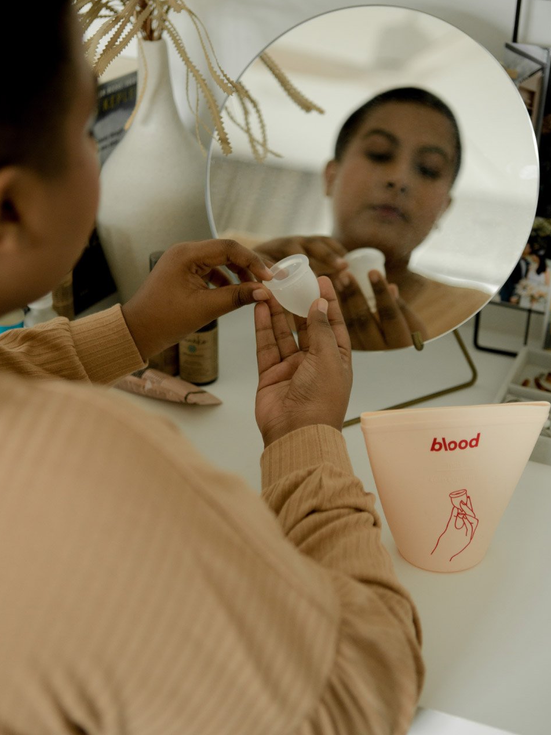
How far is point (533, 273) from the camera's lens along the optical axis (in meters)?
1.09

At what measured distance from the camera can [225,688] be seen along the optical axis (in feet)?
1.41

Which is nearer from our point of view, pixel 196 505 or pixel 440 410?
pixel 196 505

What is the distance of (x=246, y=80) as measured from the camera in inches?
40.7

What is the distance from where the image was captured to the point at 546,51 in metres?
0.96

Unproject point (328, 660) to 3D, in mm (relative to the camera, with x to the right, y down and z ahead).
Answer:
(30, 163, 462)

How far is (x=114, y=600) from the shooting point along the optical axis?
15.9 inches

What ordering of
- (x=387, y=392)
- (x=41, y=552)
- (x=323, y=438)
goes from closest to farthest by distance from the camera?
(x=41, y=552), (x=323, y=438), (x=387, y=392)

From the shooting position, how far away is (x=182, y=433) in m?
0.46

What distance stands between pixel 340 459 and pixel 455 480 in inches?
5.2

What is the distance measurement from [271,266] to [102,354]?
0.82 feet

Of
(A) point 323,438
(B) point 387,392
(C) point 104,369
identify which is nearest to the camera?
(A) point 323,438

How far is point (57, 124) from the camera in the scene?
0.41 meters

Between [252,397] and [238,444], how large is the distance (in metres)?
0.10

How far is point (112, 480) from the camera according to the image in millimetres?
400

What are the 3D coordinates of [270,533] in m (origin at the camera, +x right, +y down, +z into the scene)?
(0.00, 0.09, 0.45)

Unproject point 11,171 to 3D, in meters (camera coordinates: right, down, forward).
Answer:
(-0.13, -0.09, 0.39)

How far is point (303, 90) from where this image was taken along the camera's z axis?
101 centimetres

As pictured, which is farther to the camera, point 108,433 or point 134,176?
point 134,176

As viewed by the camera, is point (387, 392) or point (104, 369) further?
point (387, 392)

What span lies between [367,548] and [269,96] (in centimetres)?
66

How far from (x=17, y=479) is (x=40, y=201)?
142mm

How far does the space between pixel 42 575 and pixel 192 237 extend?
0.76 metres
